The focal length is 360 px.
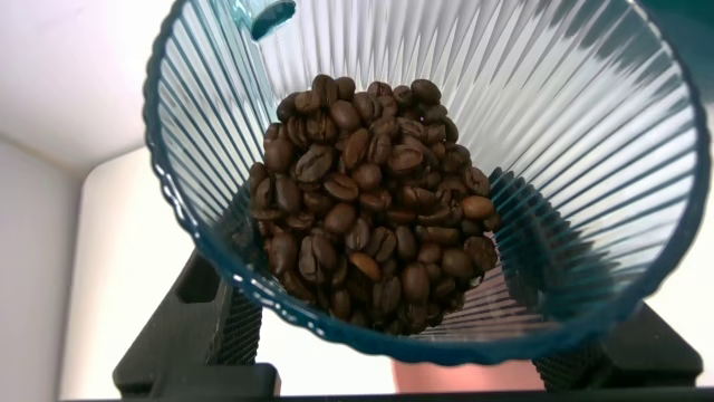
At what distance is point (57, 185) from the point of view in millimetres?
458

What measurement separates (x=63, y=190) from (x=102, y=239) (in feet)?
0.32

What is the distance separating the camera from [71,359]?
1.235 feet

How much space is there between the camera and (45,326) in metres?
0.38

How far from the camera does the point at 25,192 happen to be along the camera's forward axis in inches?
16.33

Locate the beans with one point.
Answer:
(374, 201)

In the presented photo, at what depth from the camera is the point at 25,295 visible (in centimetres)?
37.1

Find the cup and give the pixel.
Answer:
(558, 134)

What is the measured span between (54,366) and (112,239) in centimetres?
14.0

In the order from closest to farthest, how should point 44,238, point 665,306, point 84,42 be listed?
1. point 665,306
2. point 84,42
3. point 44,238

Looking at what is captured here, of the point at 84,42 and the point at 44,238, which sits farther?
the point at 44,238

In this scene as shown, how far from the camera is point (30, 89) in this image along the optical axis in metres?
0.38

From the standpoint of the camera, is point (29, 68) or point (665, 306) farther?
point (29, 68)

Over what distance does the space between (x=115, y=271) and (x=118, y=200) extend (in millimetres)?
96

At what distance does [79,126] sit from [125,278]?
0.19 m

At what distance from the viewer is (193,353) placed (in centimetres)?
6.7

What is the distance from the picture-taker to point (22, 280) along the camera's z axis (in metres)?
0.37

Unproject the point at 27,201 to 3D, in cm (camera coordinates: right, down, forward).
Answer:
(-37.3, 0.2, 41.2)

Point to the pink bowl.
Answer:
[469,380]

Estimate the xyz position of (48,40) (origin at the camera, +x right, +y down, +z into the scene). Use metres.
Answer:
(-0.283, -0.149, 0.335)
